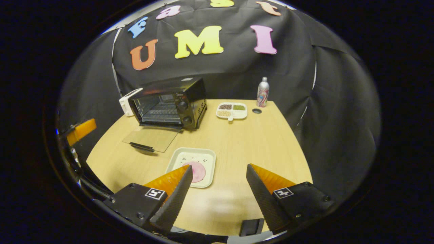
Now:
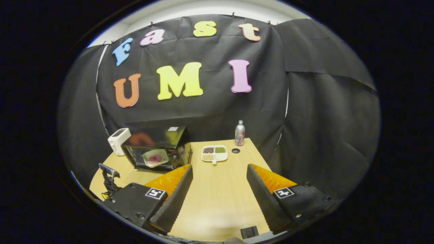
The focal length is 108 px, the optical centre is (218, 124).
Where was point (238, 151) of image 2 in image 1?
[260, 112]
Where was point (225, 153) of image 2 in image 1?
[244, 111]
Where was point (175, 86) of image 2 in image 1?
[194, 45]
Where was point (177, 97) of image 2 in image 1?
[195, 55]
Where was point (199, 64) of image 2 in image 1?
[219, 27]
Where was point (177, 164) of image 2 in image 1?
[185, 115]
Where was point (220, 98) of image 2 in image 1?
[242, 56]
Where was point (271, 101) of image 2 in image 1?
[297, 69]
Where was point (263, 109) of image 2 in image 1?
[289, 75]
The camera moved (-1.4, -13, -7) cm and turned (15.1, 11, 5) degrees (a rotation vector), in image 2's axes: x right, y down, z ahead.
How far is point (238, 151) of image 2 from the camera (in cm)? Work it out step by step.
Match in image 1: (260, 112)
Lens distortion: too large to triangulate
Estimated depth: about 64.9 cm
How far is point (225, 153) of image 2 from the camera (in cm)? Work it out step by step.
Match in image 1: (244, 111)
Lens distortion: too large to triangulate
Estimated depth: about 61.5 cm
